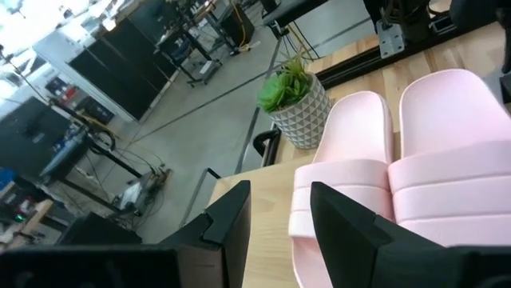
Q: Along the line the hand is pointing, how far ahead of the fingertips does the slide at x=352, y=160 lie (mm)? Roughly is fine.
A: 106
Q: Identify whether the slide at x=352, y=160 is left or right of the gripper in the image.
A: right
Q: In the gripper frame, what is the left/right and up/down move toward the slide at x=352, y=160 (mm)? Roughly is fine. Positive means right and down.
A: [70, 30]
